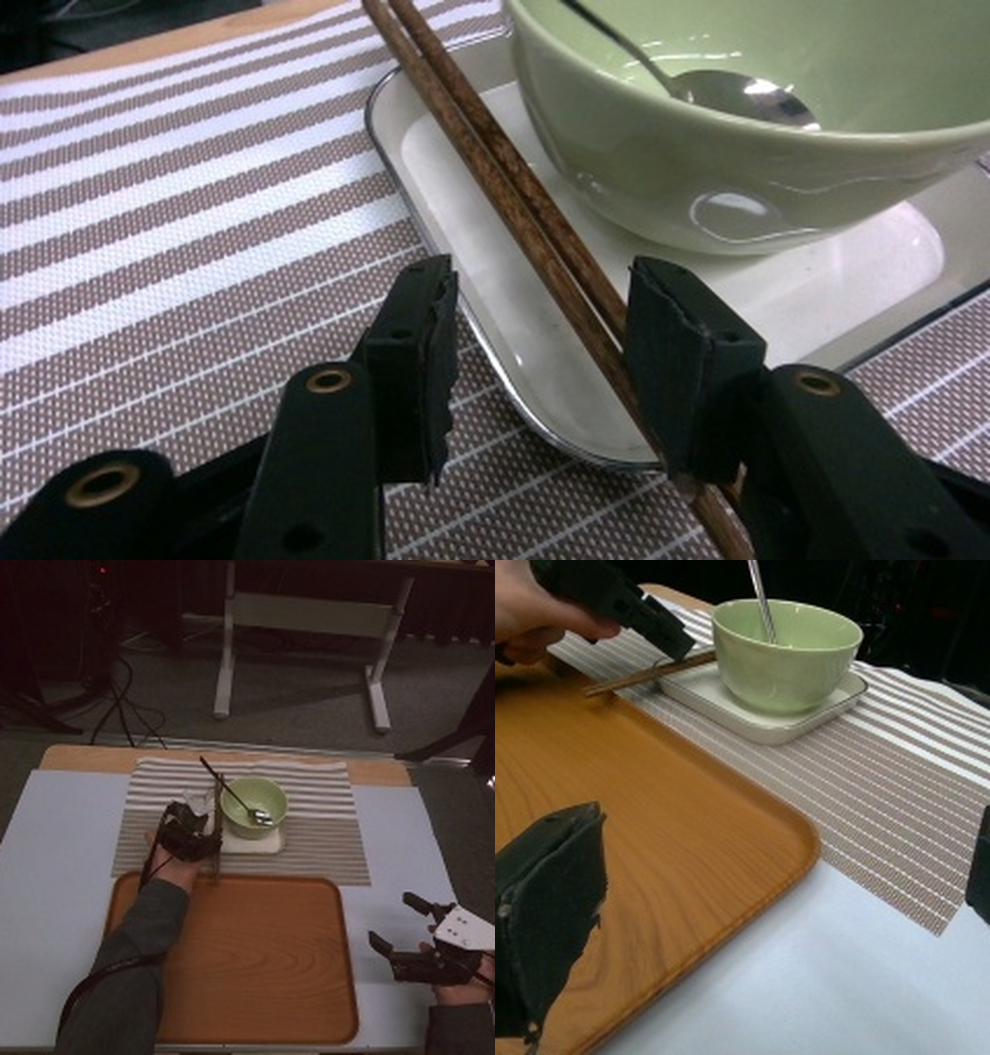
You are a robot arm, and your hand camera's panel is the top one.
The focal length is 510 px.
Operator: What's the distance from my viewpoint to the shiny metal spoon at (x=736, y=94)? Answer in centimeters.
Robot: Close to 16 centimeters.
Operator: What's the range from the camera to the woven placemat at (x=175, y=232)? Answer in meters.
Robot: Approximately 0.16 meters.
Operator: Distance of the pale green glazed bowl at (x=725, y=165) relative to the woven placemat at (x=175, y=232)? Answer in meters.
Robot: Around 0.16 meters.
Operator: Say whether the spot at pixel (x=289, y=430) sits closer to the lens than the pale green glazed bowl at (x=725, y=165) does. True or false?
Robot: True
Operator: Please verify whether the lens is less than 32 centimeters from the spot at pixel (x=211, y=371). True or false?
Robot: True
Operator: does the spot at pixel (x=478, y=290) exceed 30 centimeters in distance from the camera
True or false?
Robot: False
